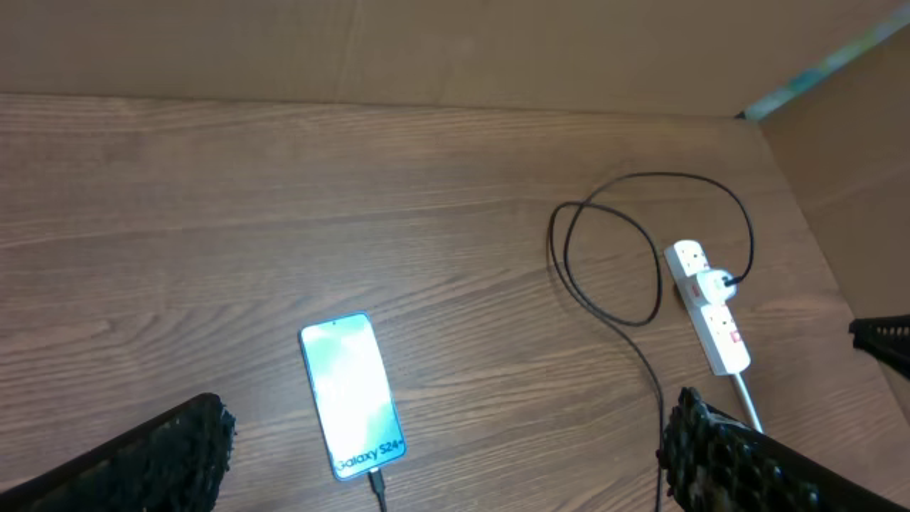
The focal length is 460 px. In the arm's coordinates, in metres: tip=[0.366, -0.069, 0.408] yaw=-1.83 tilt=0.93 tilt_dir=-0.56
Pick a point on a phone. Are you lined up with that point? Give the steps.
Phone: at (351, 393)
Going straight down, the gripper lands at: (295, 449)
Gap right in the image ≈ 0.048 m
Gap up in the image ≈ 0.055 m
Image right, in the arm's axes = (cos(yaw), sin(yaw)) = (cos(-1.83), sin(-1.83)) = (-0.256, -0.967)
Image up, in the arm's axes = (-sin(yaw), cos(yaw)) = (0.967, -0.256)
Move = gap right × image right + gap up × image up = 0.048 × (-0.256, -0.967) + 0.055 × (0.967, -0.256) = (0.041, -0.060) m
New position = tip + move = (0.366, -0.069) + (0.041, -0.060) = (0.407, -0.129) m
Length of the move = √(0.041² + (-0.060)²) = 0.073 m
Lined up (within 0.02 m)? 0.073 ≥ 0.02, so no
